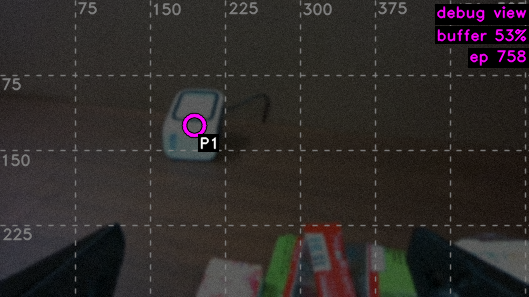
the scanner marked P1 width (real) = 0.096 metres
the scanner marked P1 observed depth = 0.481 metres
